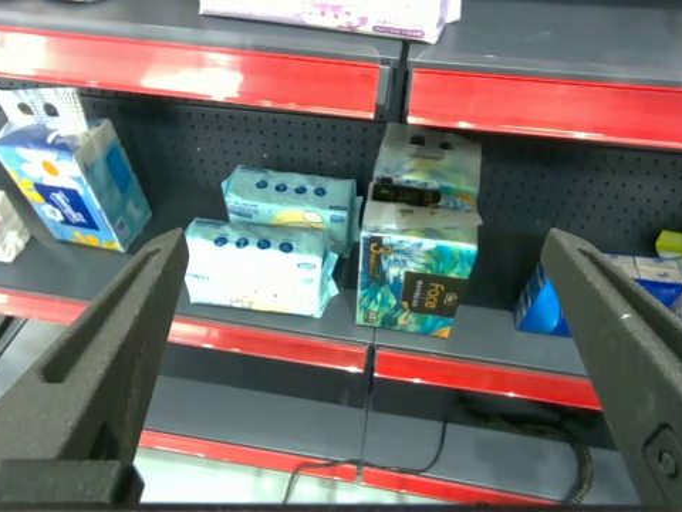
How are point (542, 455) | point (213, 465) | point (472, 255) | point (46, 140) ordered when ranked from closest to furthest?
point (472, 255) → point (46, 140) → point (542, 455) → point (213, 465)

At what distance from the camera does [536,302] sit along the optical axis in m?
0.609

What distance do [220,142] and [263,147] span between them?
7.3cm

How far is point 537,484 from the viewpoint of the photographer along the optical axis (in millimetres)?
858

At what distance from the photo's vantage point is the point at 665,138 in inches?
13.24

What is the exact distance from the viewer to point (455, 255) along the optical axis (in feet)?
1.729

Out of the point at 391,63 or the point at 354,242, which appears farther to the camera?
the point at 354,242

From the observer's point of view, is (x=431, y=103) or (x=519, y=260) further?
(x=519, y=260)

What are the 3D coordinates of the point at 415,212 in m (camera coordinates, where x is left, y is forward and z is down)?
(-0.086, 0.538, -0.050)

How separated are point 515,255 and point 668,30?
41.3cm

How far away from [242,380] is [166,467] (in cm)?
25.3

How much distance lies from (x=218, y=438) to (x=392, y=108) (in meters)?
0.786

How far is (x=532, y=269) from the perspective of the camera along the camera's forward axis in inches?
29.16

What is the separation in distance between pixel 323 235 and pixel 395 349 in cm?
18.5

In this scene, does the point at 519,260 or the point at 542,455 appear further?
the point at 542,455

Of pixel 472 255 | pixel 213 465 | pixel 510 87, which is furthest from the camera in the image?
pixel 213 465

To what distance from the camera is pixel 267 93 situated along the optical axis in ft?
1.197

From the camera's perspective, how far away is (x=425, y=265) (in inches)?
21.49

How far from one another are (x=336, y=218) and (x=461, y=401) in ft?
1.671

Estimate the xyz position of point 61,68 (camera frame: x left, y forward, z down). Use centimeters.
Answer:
(23.4, 38.7, -15.7)

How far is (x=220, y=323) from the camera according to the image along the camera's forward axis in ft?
2.120

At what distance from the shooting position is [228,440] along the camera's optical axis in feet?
3.008

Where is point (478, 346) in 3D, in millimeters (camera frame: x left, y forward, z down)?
(-188, 641, 124)
